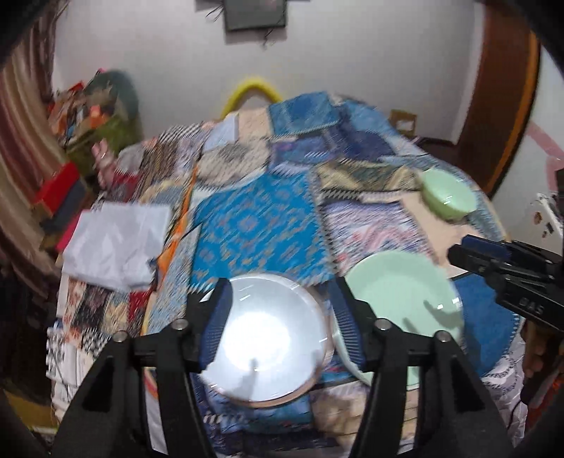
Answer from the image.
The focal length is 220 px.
1. Could you estimate how far the spot at x=146, y=81 is from the camera?
[a] 41.6 in
[b] 68.2 in
[c] 183.2 in
[d] 111.8 in
[a] 41.6 in
2. Of the two, the spot at x=309, y=178 and the spot at x=290, y=255, which is closest to the camera?
[a] the spot at x=309, y=178
[b] the spot at x=290, y=255
[b] the spot at x=290, y=255
3. is the spot at x=329, y=94 nearer to camera compared to the spot at x=136, y=282
[a] Yes
[b] No
[b] No
4. Can you measure the spot at x=136, y=282 to the spot at x=309, y=178?
[a] 73.4 in
[b] 19.8 in
[c] 141.5 in
[d] 38.1 in
[b] 19.8 in
5. Measure how far the spot at x=270, y=325 and the spot at x=169, y=321 are from each other.
[a] 4.0 in
[b] 6.1 in
[b] 6.1 in
6. dist the spot at x=329, y=94 to the spot at x=290, y=255?
[a] 28.5 in
[b] 13.5 in
[a] 28.5 in
7. From this vantage point, how far off is the spot at x=169, y=321?
[a] 10.4 in
[b] 19.1 in
[a] 10.4 in
8. From where this photo was taken, how far away is the spot at x=270, y=325?
[a] 2.0 in
[b] 0.9 in
[c] 4.3 in
[d] 9.2 in
[d] 9.2 in
